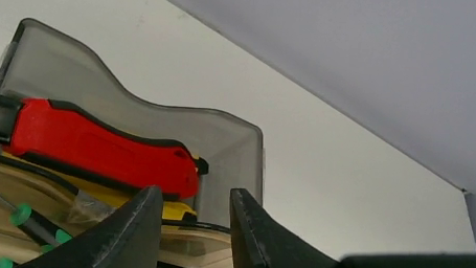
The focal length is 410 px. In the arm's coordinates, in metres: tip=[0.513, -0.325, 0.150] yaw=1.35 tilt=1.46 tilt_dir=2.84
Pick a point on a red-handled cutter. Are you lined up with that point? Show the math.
Red-handled cutter: pixel (95, 142)
Going straight down, the gripper lands at: (69, 266)
Offset right in the picture: about -0.020 m, ignoring height (the point only appears right of the landing spot because of the viewpoint)
Offset up in the picture: about 0.046 m
Picture right, in the arm's axes = (cos(yaw), sin(yaw)) = (cos(1.35), sin(1.35)) = (0.219, 0.976)
Picture up, in the arm's axes = (-sin(yaw), cos(yaw)) = (-0.976, 0.219)
Move = offset right * picture right + offset up * picture up = -0.020 * (0.219, 0.976) + 0.046 * (-0.976, 0.219) = (-0.049, -0.009) m
New position = tip + move = (0.513, -0.325) + (-0.049, -0.009) = (0.464, -0.334) m
Length of the move = sqrt((-0.049)^2 + (-0.009)^2) = 0.050 m
Lined up (within 0.02 m)? 0.050 >= 0.02, so no
